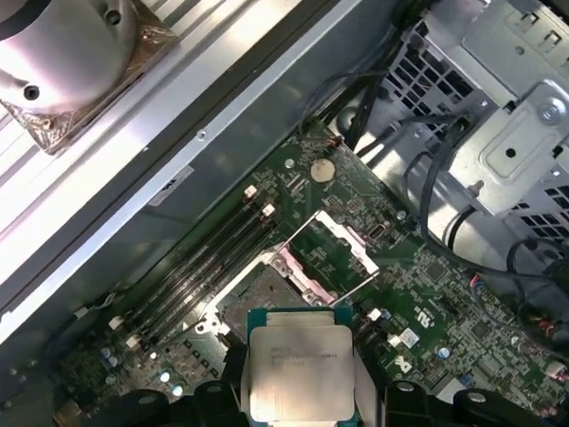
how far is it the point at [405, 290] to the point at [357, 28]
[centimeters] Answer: 19.9cm
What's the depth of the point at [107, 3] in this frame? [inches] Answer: 12.2in
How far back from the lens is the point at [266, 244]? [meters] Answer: 0.308m
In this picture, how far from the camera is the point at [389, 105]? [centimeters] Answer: 33.5cm
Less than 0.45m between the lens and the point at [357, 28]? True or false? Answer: true
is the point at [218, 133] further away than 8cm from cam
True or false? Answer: true
